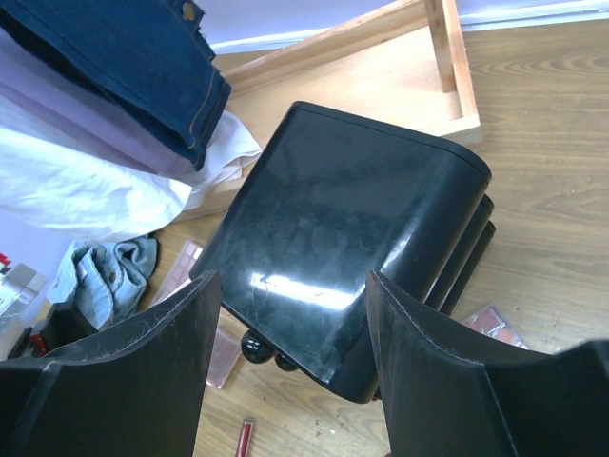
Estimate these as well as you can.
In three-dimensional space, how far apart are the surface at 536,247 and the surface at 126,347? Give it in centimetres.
40.6 centimetres
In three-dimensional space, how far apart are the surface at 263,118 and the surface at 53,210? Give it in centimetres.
35.0 centimetres
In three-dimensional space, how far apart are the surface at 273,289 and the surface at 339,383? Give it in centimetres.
8.2 centimetres
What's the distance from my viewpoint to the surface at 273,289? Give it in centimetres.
28.4 centimetres
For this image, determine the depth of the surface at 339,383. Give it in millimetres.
245 millimetres
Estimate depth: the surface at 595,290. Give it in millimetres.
344 millimetres
